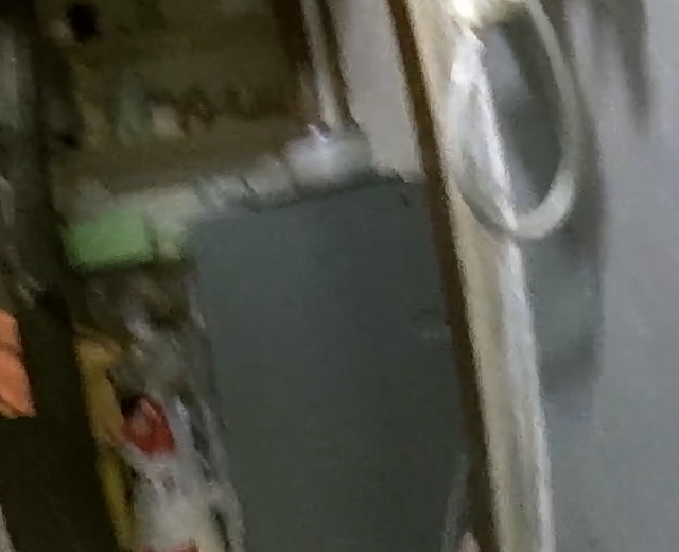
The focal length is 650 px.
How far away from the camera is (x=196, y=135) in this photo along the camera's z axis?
2036mm

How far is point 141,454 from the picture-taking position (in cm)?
156.5

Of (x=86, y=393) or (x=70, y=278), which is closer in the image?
(x=86, y=393)

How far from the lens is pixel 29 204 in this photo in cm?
148.7

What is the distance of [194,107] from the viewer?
6.686 feet

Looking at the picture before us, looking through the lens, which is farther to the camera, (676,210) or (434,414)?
(434,414)

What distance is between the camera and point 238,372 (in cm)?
110.3

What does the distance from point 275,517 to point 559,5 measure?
94.1 cm

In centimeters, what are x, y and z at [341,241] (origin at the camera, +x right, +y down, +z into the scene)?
(0.3, -6.2, 117.2)

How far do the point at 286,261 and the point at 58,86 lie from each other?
4.172 ft

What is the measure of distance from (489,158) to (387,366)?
48.3 centimetres

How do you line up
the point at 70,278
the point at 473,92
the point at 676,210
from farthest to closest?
the point at 70,278 → the point at 473,92 → the point at 676,210

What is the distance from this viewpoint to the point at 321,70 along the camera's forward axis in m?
1.994

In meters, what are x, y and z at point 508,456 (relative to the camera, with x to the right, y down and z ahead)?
(0.229, 0.238, 0.833)

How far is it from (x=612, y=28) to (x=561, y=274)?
1.073 feet

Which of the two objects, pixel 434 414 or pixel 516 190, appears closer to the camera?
pixel 516 190

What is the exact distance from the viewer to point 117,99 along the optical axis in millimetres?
1980

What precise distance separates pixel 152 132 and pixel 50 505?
3.866 feet

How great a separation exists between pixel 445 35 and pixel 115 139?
142.0cm

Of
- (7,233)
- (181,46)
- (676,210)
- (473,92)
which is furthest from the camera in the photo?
(181,46)

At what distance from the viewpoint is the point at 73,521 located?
1.440 m

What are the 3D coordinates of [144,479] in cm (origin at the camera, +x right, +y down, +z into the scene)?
(-49.9, 51.0, 155.9)

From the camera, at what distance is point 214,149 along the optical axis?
80.92 inches
